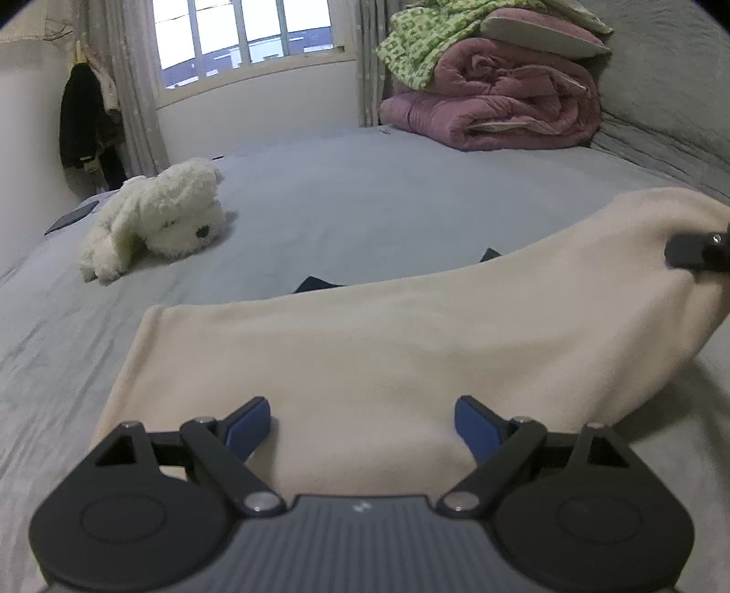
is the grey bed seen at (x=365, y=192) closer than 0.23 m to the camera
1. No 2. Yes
1.
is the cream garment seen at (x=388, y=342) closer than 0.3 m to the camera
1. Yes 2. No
1.
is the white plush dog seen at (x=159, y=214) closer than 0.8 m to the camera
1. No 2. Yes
2.
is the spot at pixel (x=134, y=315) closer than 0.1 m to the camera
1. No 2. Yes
1.
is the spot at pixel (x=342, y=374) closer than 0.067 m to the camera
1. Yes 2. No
2.
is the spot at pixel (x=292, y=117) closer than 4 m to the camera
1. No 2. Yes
2.
